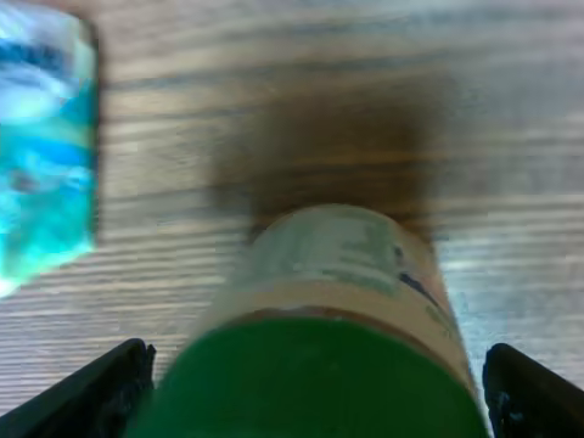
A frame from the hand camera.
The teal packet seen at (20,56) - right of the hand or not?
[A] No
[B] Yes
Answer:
[A]
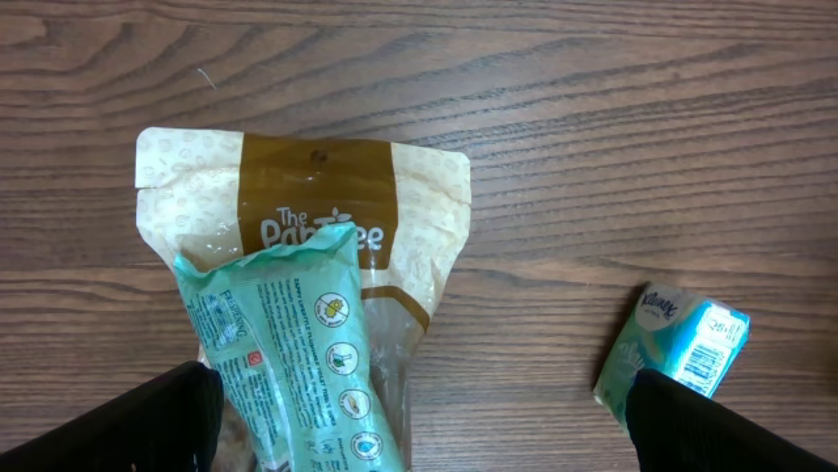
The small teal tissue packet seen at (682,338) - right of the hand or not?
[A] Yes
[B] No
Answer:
[A]
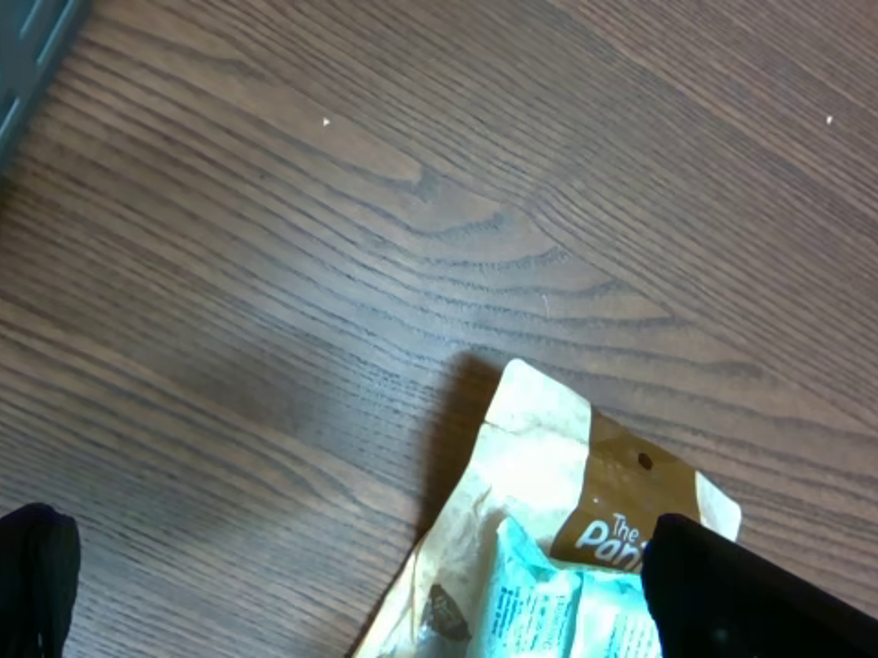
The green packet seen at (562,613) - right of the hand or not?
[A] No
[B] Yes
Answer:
[B]
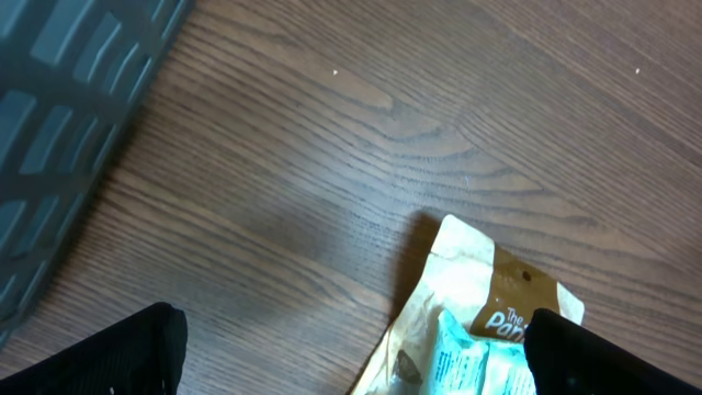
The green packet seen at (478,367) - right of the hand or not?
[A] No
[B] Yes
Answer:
[B]
